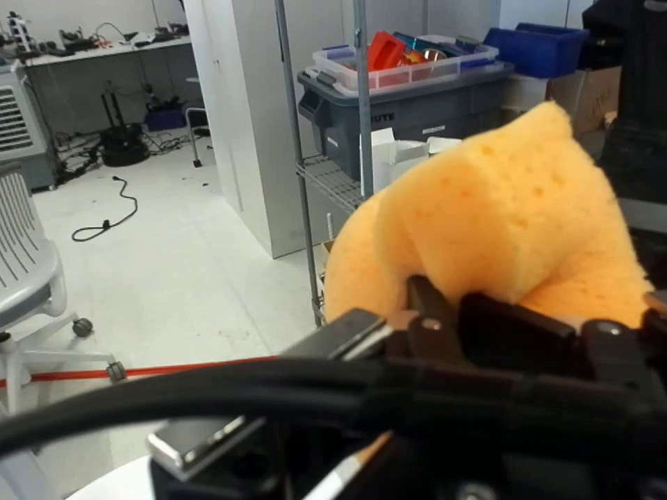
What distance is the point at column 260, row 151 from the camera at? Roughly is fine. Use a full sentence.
The point at column 260, row 151 has a depth from the camera of 7 feet.

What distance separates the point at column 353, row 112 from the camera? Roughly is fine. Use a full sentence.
The point at column 353, row 112 appears at a camera distance of 5 feet.

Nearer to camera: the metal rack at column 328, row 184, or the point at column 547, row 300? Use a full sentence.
Of the metal rack at column 328, row 184 and the point at column 547, row 300, the one in front from the camera's view is the point at column 547, row 300.

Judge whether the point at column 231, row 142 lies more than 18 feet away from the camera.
no

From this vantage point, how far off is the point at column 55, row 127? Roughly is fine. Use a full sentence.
The depth of the point at column 55, row 127 is 14 feet.

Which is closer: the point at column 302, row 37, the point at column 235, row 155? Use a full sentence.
Between the point at column 302, row 37 and the point at column 235, row 155, the one that comes first in depth is the point at column 302, row 37.

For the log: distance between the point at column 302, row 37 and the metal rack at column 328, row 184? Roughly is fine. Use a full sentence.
The direct distance between the point at column 302, row 37 and the metal rack at column 328, row 184 works out to 2 feet.

